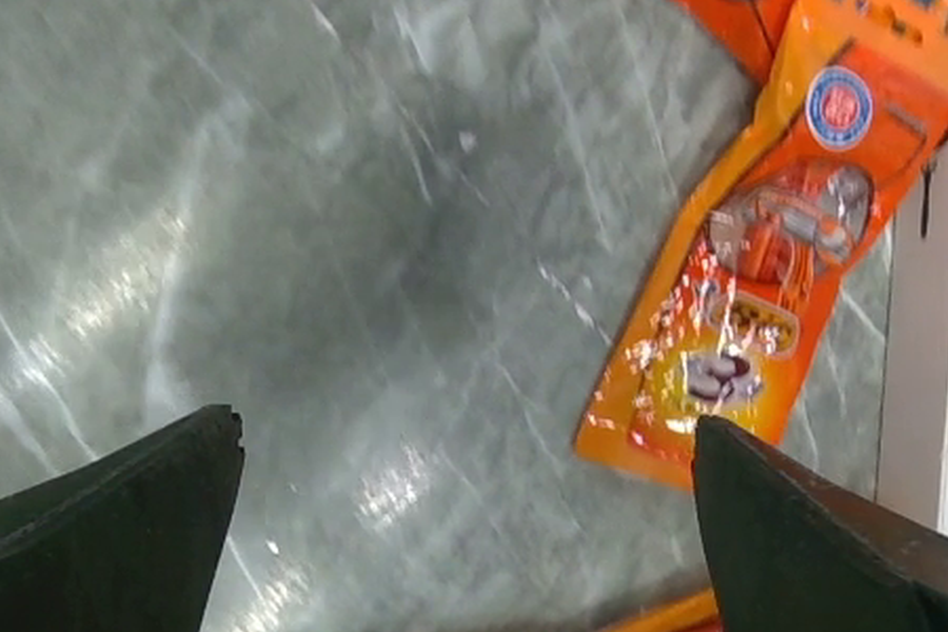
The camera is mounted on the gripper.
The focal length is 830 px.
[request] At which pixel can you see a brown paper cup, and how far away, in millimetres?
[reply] no brown paper cup visible
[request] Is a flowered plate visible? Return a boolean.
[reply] false
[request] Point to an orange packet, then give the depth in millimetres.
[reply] (757, 285), 275 millimeters
